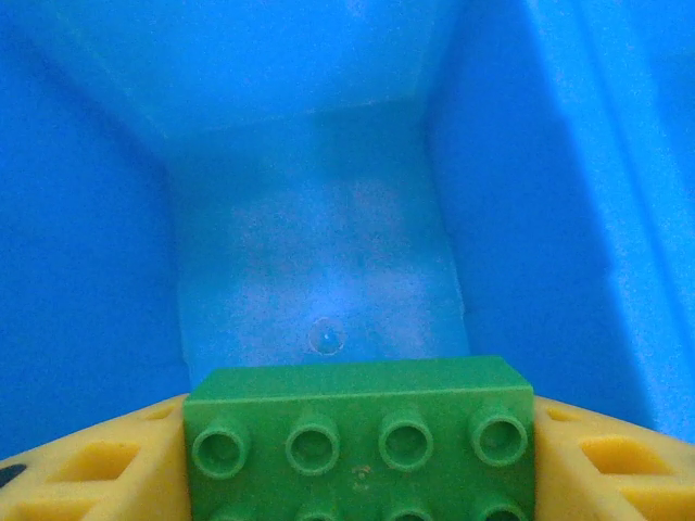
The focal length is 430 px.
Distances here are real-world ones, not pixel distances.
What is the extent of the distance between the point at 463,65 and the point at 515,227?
0.07 metres

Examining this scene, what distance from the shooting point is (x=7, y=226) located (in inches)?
4.13

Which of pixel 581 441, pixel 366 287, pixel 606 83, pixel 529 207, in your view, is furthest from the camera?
pixel 366 287

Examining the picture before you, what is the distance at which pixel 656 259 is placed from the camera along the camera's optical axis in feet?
0.29

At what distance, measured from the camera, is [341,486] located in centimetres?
7.5

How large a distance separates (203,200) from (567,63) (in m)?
0.16

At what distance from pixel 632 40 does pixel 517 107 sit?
3.1cm

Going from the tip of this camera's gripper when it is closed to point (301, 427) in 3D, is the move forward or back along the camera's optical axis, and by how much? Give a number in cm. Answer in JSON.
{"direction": "back", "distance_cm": 2.2}

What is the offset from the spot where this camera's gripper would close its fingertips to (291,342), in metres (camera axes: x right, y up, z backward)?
(-0.029, -0.001, -0.098)

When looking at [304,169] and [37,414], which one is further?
[304,169]

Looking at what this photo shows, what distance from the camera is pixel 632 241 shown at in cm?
8.9

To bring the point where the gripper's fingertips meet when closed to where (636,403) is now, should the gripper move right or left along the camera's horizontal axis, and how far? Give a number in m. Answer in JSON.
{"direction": "right", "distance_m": 0.056}

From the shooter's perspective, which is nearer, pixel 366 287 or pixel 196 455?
pixel 196 455

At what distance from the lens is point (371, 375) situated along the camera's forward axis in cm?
8.1

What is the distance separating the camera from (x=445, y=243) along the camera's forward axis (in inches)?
7.87

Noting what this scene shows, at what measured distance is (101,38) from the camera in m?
0.15

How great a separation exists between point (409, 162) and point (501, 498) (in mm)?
161

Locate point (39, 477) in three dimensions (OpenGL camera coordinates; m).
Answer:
(-0.046, -0.031, -0.061)

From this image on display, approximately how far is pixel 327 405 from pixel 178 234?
0.15 meters

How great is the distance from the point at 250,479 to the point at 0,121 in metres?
0.11

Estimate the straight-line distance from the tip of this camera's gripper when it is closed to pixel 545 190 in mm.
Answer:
77

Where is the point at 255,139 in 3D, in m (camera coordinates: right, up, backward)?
(-0.048, 0.060, -0.209)

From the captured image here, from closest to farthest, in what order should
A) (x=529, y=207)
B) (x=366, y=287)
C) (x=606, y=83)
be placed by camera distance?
(x=606, y=83) → (x=529, y=207) → (x=366, y=287)

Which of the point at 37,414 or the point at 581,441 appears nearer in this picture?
the point at 581,441

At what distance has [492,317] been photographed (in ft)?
0.53

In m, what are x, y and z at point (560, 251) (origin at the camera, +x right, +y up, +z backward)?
(0.053, 0.003, -0.109)

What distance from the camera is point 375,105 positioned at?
0.695 feet
